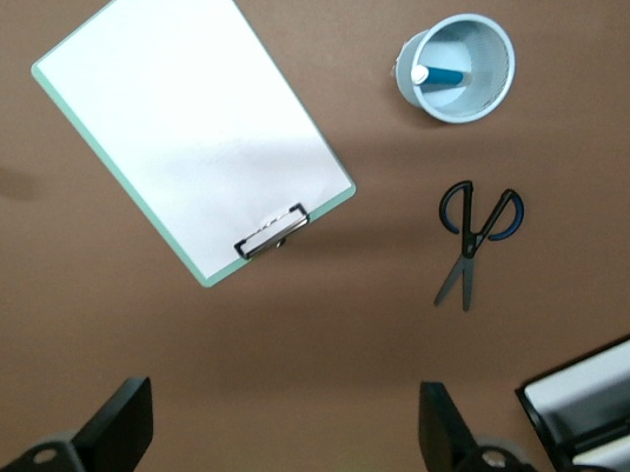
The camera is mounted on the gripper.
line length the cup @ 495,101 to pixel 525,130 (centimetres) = 12.5
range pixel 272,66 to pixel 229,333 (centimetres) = 32.7
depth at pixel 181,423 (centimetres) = 62.6
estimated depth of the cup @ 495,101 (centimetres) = 39.5
